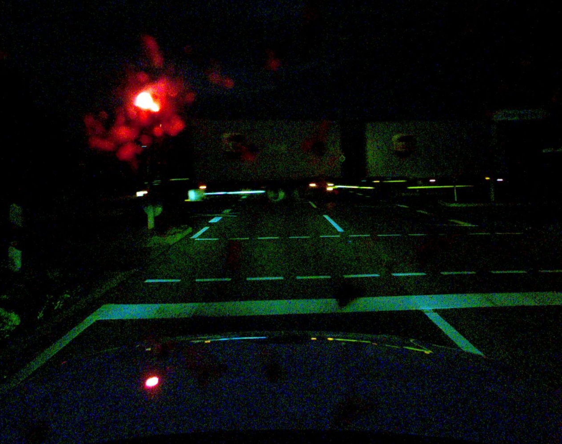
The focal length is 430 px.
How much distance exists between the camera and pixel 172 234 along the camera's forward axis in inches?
396

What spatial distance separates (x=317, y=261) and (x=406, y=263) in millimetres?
1418

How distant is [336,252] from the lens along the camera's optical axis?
800cm

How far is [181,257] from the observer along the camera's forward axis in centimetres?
787

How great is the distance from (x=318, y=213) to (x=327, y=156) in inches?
261

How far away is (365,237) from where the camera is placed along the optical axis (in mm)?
9713

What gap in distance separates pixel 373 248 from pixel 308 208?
30.7 ft

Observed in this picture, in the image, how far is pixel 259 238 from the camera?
9882mm

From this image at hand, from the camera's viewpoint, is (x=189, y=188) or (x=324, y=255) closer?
(x=324, y=255)

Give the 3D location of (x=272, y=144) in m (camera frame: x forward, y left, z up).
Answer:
(20.22, 0.40, 3.65)

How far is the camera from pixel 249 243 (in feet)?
29.8

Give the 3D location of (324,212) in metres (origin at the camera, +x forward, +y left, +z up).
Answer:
(15.76, -1.57, 0.36)

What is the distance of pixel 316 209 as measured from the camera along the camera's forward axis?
1697cm

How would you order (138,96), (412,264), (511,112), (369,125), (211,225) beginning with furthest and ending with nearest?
(369,125) → (511,112) → (211,225) → (138,96) → (412,264)

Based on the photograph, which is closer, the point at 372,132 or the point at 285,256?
the point at 285,256

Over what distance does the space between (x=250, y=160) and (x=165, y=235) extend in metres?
10.7

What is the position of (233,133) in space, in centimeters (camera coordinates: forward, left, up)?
(1959, 218, 401)

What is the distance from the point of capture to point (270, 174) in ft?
66.6

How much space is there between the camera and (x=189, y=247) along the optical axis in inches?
348

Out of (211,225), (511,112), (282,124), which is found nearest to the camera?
(211,225)

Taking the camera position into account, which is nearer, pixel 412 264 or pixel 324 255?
pixel 412 264

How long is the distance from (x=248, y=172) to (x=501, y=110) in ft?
36.2

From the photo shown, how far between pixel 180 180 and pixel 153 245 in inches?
413
